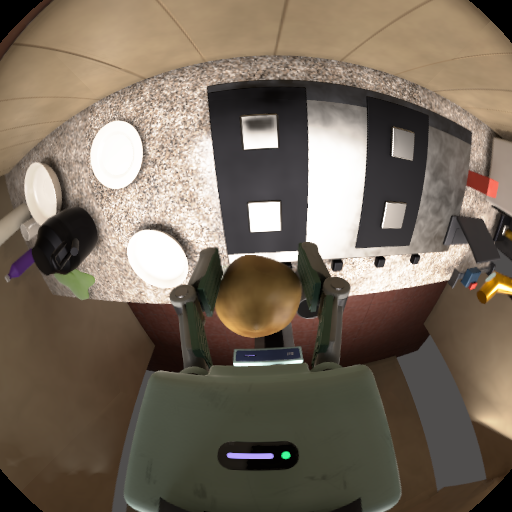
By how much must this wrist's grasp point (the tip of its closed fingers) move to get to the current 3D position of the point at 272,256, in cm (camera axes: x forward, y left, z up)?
(46.9, -4.8, 0.7)

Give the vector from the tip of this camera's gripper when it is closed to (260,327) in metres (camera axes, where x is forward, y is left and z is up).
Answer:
(-0.017, -0.001, -0.036)

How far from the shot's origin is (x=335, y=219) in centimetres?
53.8

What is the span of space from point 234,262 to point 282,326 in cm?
5.9

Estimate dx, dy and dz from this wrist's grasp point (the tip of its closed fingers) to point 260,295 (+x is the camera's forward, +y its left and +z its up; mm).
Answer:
(-13, -1, -16)

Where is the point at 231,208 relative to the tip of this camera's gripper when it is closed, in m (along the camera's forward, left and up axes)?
(0.382, 0.067, 0.134)

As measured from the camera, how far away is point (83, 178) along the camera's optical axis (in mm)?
490

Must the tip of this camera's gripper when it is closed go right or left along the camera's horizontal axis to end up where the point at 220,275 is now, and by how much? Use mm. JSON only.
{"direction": "left", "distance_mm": 28}

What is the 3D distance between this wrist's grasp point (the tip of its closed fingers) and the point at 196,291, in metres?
0.046

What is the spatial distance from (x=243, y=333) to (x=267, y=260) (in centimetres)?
5.6

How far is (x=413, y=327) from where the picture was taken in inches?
95.51

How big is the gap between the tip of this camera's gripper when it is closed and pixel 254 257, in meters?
0.010

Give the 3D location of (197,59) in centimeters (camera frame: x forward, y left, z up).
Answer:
(31.4, 14.6, 49.2)

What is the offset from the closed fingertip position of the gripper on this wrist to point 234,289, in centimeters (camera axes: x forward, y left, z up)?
(-1.0, 1.6, -1.3)

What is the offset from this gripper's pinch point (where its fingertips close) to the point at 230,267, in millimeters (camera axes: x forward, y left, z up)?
(-5, 19, 1)

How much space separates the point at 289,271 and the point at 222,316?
0.056 metres

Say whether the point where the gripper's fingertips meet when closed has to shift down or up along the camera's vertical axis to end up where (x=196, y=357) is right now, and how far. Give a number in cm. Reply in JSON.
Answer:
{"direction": "down", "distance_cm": 3.4}

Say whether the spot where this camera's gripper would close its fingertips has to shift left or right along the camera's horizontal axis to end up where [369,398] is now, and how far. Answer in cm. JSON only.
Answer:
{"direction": "right", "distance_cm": 2.9}

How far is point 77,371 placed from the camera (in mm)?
1081

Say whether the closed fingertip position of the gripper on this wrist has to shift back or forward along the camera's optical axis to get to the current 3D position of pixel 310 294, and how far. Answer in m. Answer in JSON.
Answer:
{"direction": "back", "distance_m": 0.023}
